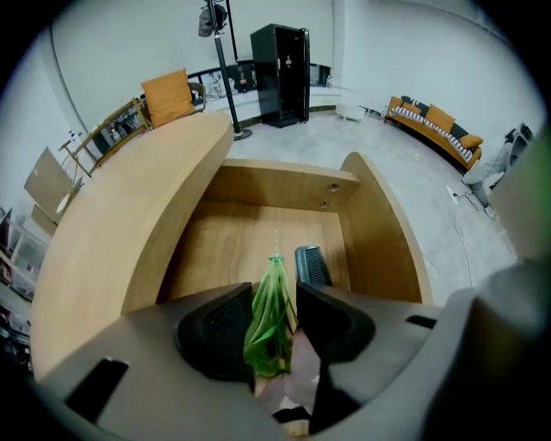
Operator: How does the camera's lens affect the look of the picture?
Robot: The wide-angle lens bends straight lines and leaves the corners dark.
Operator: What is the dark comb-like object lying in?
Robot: an open wooden drawer
Operator: Based on this photo, what's the distance between the surface at (241, 136) and the surface at (322, 113)? Roughly is fine.
Robot: 148 centimeters
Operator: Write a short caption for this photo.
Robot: Gripper holding a green item over a drawer
